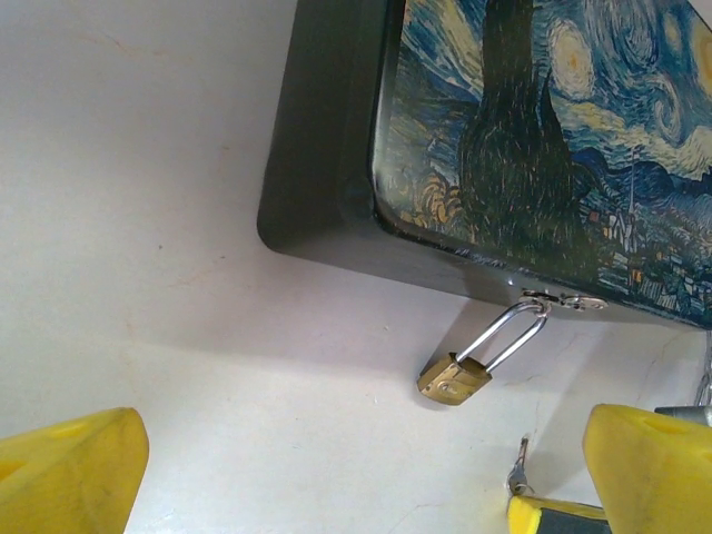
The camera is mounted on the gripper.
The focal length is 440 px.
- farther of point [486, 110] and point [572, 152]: point [572, 152]
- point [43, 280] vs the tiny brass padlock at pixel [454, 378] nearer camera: point [43, 280]
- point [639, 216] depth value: 0.195m
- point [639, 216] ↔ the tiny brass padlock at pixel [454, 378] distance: 0.113m
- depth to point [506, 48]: 0.149m
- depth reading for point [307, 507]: 0.192m
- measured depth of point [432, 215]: 0.126m
